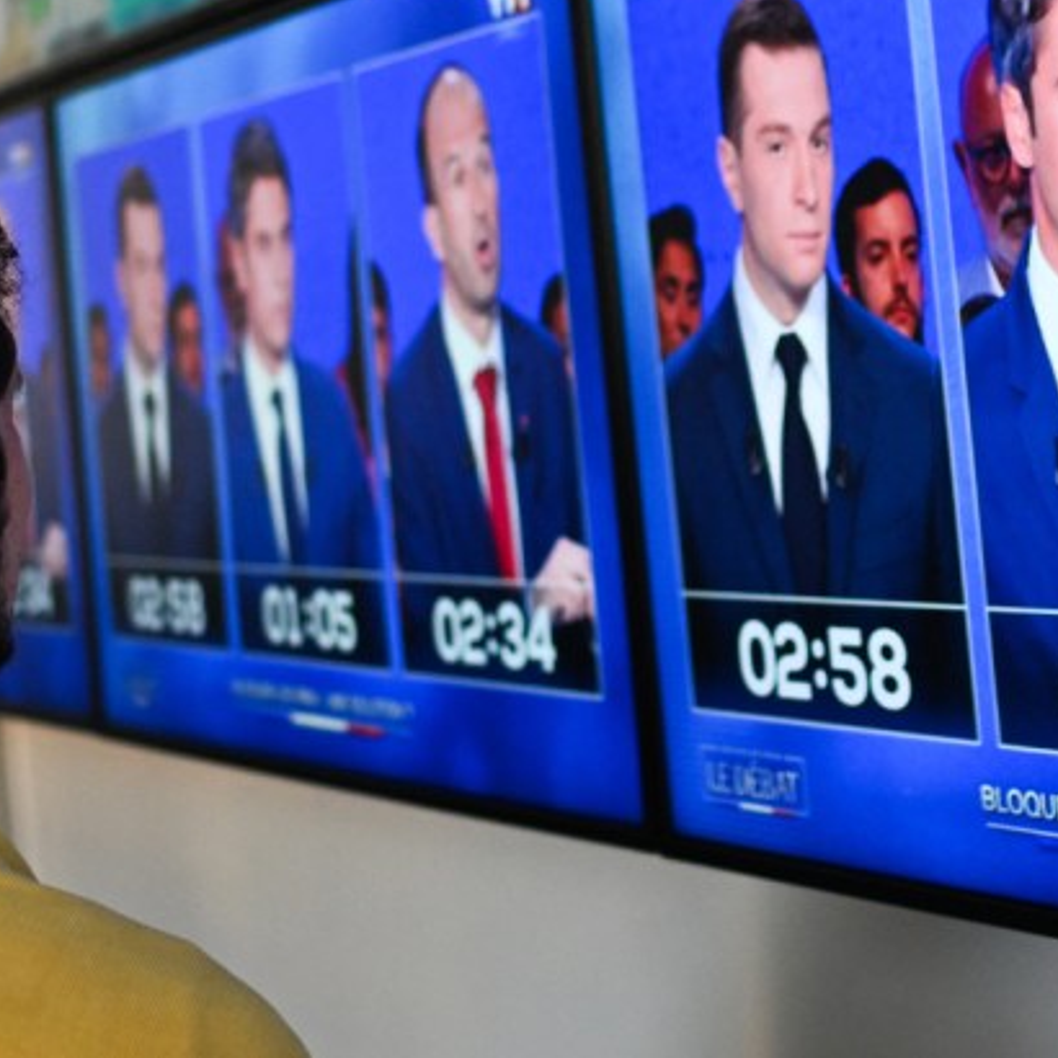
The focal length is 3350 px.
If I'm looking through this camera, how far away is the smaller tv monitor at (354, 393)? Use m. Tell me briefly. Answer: 2.93 meters or so.
